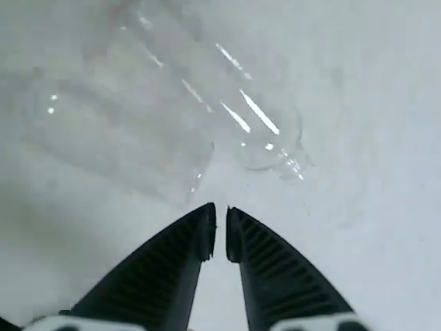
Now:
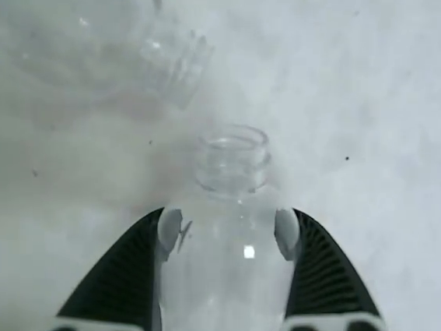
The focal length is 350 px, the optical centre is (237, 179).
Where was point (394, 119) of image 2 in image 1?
[383, 209]
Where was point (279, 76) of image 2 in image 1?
[329, 171]
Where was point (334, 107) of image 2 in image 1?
[354, 194]
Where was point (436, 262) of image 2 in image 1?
[385, 293]
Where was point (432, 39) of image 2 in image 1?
[414, 174]
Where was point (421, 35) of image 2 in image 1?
[410, 170]
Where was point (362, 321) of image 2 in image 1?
on the gripper
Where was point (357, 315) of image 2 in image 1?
on the gripper
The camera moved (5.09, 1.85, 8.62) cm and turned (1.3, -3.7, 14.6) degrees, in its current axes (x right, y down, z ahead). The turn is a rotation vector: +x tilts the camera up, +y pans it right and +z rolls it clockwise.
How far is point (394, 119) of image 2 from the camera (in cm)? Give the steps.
In image 1: (383, 209)
Lens distortion: small
Corrected for the turn = (383, 209) rotated by (-1.3, 3.7, -14.6) degrees = (414, 176)
Parallax in y = 176 - 119 = 57 px
Pixels from centre = 176 - 179 = -3 px
Depth = (focal length * move down - pixels from centre * move ahead) / parallax = (350 * 1.85 - (-3) * 8.62) / 57 = (647.5 - (-25.86)) / 57 = 673.36 / 57 = 11.8 cm
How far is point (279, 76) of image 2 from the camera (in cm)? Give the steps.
In image 1: (329, 171)
Lens distortion: small
Corrected for the turn = (329, 171) rotated by (-1.3, 3.7, -14.6) degrees = (349, 153)
Parallax in y = 153 - 76 = 77 px
Pixels from centre = 153 - 179 = -26 px
Depth = (focal length * move down - pixels from centre * move ahead) / parallax = (350 * 1.85 - (-26) * 8.62) / 77 = (647.5 - (-224.12)) / 77 = 871.62 / 77 = 11.3 cm
